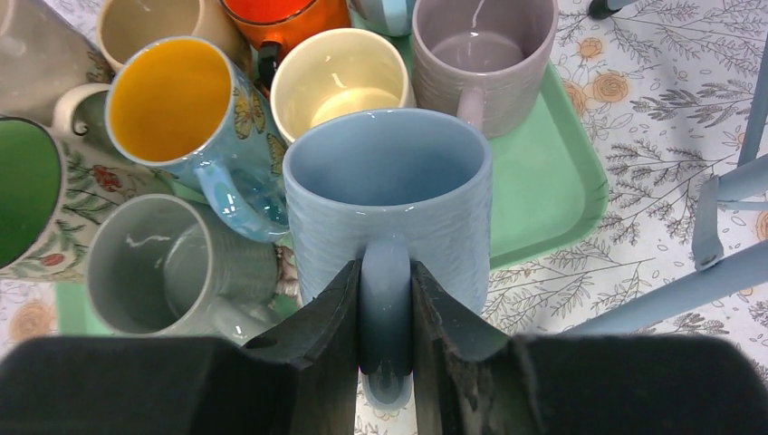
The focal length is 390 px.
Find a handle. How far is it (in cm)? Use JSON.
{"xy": [249, 221], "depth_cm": 23.9}
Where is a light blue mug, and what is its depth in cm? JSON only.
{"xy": [388, 168], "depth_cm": 20.4}
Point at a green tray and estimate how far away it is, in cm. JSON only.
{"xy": [551, 181], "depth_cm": 30.3}
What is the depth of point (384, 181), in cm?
20.8
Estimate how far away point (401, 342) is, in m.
0.120
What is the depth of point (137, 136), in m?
0.239
